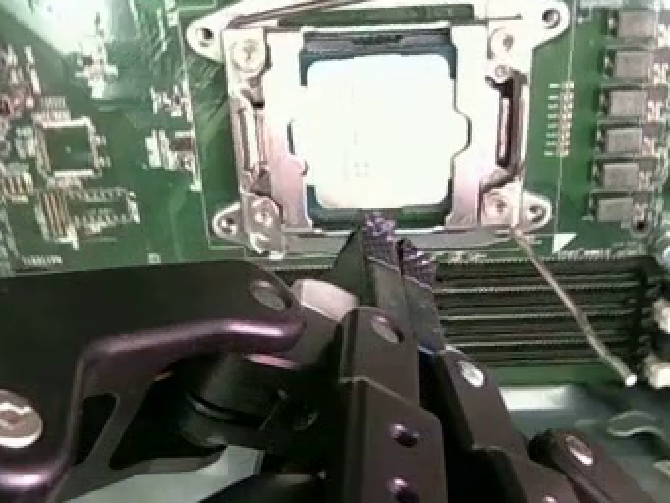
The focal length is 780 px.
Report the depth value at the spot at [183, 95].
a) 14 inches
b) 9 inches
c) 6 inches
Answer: b
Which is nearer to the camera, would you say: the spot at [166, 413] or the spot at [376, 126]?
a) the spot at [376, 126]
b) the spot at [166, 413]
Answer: b
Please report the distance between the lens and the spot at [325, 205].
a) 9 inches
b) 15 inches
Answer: a
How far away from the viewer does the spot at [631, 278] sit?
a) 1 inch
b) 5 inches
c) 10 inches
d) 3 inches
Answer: c
